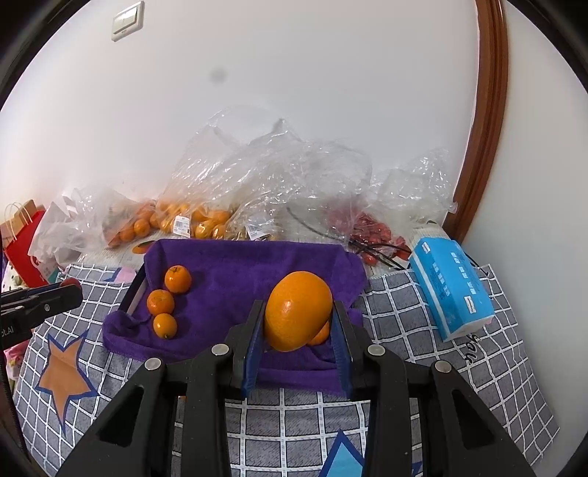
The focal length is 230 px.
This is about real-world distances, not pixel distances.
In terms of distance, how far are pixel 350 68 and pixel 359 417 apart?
529 millimetres

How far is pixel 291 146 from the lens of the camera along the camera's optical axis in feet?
1.212

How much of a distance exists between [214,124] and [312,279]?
31.2 cm

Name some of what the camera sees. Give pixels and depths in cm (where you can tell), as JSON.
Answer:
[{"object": "grey checked cloth", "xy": [286, 433], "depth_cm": 18.0}, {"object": "blue tissue pack", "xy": [450, 286], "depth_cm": 25.2}, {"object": "red paper bag", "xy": [22, 242]}]

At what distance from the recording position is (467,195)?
17.27 inches

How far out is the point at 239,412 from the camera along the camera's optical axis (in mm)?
196

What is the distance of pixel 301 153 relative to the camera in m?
0.326

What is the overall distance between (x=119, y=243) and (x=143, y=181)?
6.33 inches

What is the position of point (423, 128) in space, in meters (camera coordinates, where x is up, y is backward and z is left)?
(0.260, -0.379, -0.265)

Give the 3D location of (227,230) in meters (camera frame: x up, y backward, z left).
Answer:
(0.035, -0.391, 0.127)

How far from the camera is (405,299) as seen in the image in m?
0.305

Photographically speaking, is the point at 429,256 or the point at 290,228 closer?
the point at 429,256

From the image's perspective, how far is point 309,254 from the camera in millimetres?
347

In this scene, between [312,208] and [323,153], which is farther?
[312,208]

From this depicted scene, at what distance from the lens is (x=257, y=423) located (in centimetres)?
18.7

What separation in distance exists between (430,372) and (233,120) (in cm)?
46.4

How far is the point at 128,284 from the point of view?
314 millimetres

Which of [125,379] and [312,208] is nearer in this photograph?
[125,379]
